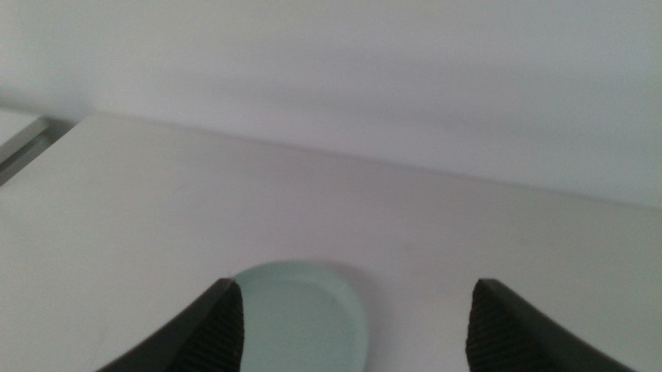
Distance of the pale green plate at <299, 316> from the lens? 19.6in.
